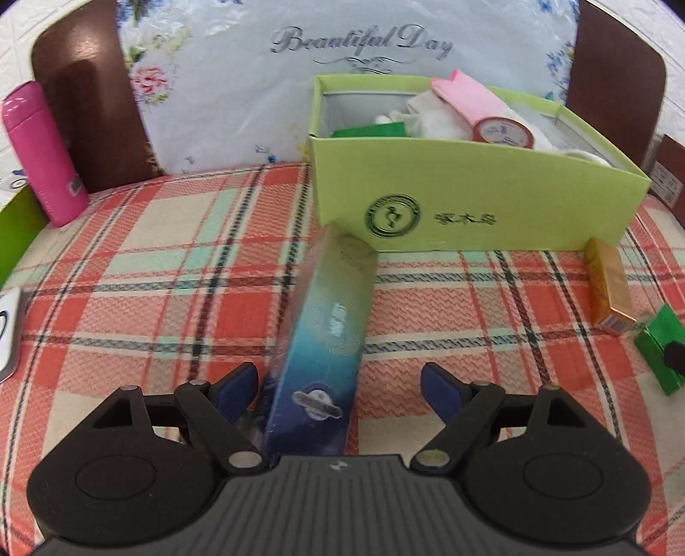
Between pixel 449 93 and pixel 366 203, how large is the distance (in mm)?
133

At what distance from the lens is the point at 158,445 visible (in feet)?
0.192

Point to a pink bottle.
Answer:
[41,154]

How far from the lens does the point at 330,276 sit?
0.166 metres

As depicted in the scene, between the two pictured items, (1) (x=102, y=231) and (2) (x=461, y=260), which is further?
(1) (x=102, y=231)

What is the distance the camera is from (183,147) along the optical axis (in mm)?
306

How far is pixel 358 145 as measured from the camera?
0.508 ft

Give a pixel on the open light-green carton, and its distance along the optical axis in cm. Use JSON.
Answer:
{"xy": [471, 201], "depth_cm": 18.5}

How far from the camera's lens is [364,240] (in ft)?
0.688

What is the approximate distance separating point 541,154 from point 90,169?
0.486 m

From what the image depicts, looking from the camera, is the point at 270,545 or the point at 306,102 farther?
the point at 306,102

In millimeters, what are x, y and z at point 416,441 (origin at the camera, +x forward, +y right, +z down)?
(142, 39, 75)

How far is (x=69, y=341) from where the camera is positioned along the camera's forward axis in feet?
0.570

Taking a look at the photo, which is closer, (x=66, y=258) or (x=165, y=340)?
(x=165, y=340)

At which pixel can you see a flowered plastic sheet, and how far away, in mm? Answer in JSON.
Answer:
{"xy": [300, 86], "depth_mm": 267}

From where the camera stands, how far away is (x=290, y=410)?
0.394ft

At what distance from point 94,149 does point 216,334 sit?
329mm

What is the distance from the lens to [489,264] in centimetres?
21.4

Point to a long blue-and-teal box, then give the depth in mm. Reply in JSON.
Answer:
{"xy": [330, 325], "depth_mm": 150}

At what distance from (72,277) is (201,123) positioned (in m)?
0.206

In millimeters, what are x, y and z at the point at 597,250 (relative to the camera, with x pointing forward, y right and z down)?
(195, 214, -32)
